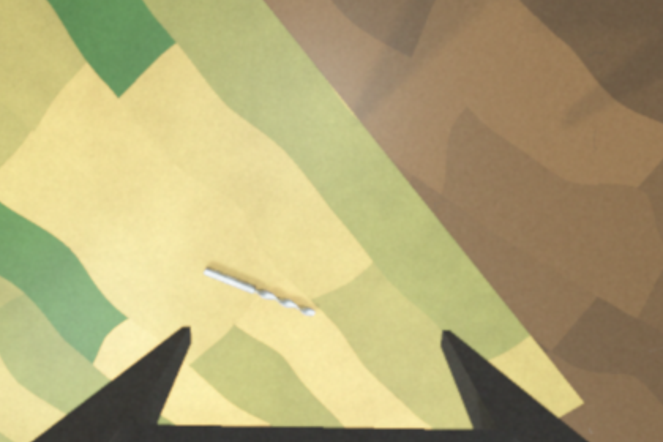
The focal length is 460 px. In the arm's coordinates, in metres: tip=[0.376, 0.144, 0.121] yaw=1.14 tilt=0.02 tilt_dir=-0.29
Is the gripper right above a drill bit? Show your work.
Drill bit: pixel (253, 289)
Where the gripper would land: (316, 244)
Error right in the image ≈ -0.035 m
Error up in the image ≈ -0.025 m
Image right, in the arm's axes = (cos(yaw), sin(yaw)) = (cos(1.14), sin(1.14)) = (0.418, 0.909)
Image up, in the arm's axes = (-sin(yaw), cos(yaw)) = (-0.909, 0.418)
Move = error right × image right + error up × image up = -0.035 × (0.418, 0.909) + (-0.025) × (-0.909, 0.418) = (0.008, -0.042) m
Target = tip + move = (0.376, 0.144) + (0.008, -0.042) = (0.384, 0.102) m
Length of the move = √(0.008² + (-0.042)²) = 0.043 m
Lined up (within 0.02 m)? 0.043 ≥ 0.02, so no
